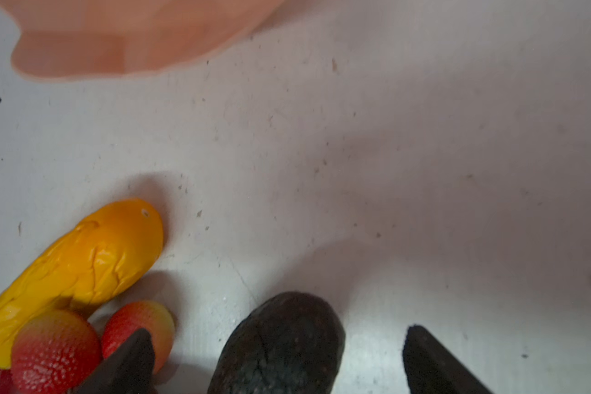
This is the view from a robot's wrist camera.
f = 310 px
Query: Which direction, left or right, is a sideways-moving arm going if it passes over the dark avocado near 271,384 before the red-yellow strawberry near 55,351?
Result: left
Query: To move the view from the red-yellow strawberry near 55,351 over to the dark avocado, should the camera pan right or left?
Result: right
